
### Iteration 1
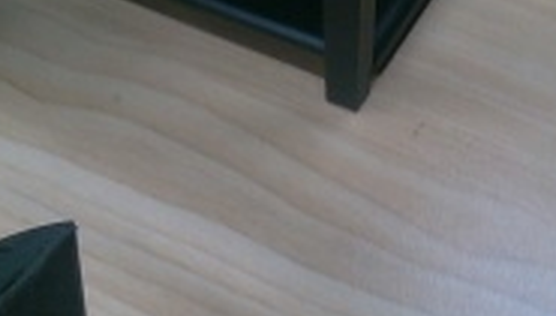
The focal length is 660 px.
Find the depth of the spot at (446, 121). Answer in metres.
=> I'd estimate 0.166 m.
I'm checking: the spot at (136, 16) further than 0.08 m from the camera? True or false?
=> true

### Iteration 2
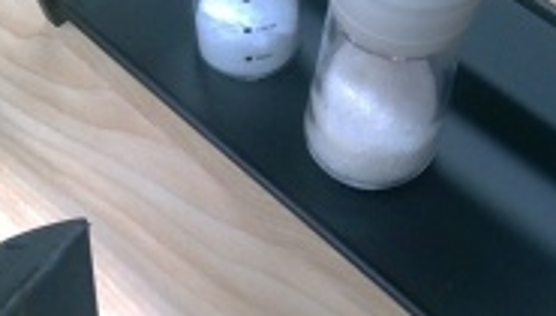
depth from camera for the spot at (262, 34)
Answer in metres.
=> Roughly 0.342 m.
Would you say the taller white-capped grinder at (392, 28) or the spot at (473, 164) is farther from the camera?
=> The spot at (473, 164) lies farther out.
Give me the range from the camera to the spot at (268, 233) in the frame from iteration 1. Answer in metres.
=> 0.151 m from the camera.
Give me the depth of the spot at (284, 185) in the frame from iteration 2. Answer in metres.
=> Maybe 0.341 m.
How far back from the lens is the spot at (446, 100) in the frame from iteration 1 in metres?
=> The depth is 0.170 m.
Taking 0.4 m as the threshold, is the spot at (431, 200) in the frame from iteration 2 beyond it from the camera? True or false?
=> false
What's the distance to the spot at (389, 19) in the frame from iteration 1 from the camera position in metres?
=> Around 0.175 m.
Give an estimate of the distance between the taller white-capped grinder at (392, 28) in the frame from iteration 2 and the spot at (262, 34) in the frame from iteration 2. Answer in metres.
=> 0.121 m or so.
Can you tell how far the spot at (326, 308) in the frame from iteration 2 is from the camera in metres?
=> Somewhere near 0.315 m.
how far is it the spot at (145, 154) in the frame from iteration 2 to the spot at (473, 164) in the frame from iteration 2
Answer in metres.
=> About 0.177 m, straight-line.
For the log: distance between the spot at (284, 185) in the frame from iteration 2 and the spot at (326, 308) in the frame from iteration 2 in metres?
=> 0.068 m
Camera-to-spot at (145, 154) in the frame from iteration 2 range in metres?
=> The camera is 0.361 m from the spot at (145, 154) in the frame from iteration 2.
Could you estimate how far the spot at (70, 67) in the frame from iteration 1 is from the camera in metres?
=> 0.187 m, roughly.
